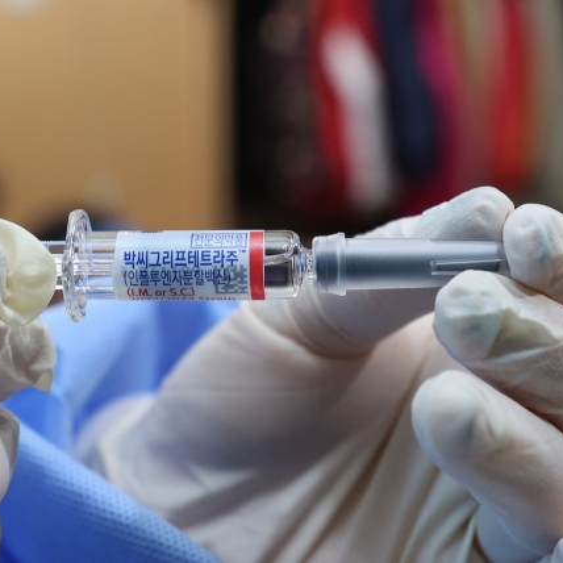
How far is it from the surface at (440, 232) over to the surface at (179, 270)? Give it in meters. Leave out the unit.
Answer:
0.041
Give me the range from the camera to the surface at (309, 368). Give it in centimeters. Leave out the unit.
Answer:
18.5
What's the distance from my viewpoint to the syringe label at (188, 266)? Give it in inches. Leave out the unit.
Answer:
6.5
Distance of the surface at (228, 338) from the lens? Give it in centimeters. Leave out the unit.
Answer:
19.5
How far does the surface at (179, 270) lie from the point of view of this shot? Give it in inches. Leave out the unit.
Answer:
6.5
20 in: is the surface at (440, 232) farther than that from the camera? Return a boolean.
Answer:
false
